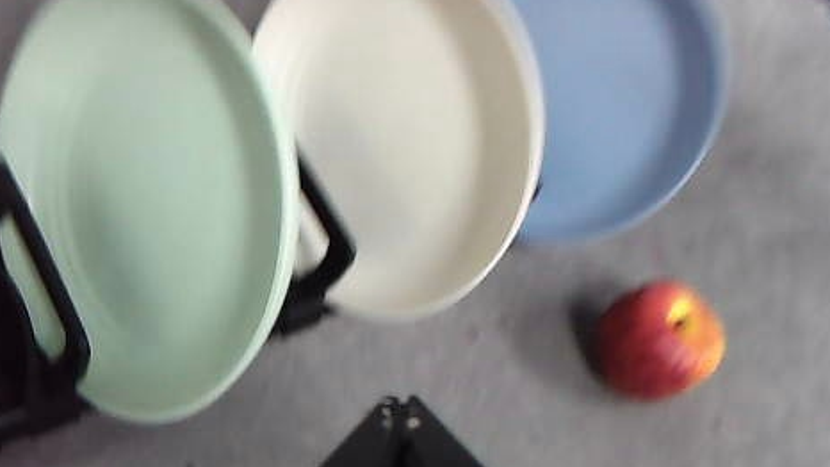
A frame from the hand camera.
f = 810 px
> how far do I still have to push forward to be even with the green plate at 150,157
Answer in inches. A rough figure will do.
about 9 in
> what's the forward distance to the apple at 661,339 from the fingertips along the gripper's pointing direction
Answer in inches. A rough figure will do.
about 13 in
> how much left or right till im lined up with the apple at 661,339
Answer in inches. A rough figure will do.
right: 6 in
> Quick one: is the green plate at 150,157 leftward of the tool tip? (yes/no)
yes
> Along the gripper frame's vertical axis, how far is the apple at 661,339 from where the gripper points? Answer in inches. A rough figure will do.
down: 6 in
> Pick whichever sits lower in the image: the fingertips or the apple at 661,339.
the fingertips
